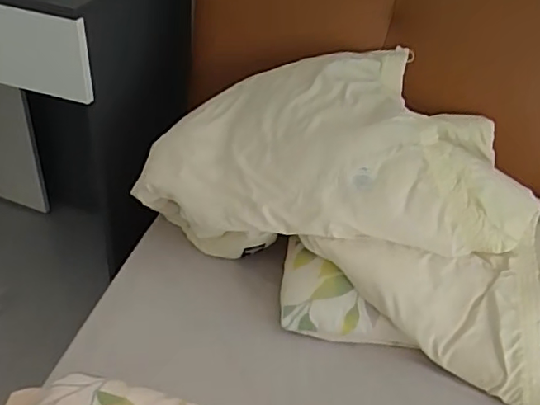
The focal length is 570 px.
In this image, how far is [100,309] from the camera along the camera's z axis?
856 mm

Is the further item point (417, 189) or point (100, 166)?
point (100, 166)

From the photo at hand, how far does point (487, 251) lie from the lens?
2.700 feet

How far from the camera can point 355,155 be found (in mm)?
823

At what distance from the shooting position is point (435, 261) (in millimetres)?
812

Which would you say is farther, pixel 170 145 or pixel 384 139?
pixel 170 145

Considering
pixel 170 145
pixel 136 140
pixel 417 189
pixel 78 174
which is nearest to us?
pixel 417 189

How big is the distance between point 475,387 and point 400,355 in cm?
10.7

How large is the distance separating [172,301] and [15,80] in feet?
1.633

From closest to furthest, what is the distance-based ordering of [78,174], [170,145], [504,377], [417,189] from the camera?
[504,377] → [417,189] → [170,145] → [78,174]

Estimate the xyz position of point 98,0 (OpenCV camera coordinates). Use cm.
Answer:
(-31.1, -36.8, 105.6)

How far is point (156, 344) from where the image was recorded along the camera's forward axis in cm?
81.3

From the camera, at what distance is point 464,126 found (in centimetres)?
94.8

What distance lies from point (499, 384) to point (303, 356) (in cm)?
26.7

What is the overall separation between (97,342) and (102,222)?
0.962 m

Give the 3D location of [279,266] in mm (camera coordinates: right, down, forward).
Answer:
(15, 102, 902)

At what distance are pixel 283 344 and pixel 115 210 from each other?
3.360 feet

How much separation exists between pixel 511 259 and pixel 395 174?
8.45 inches

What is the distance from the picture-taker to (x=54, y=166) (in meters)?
1.648

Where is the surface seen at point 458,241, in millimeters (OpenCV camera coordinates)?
(272, 56, 808)

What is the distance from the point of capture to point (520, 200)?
888mm

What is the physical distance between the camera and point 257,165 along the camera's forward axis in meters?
0.868
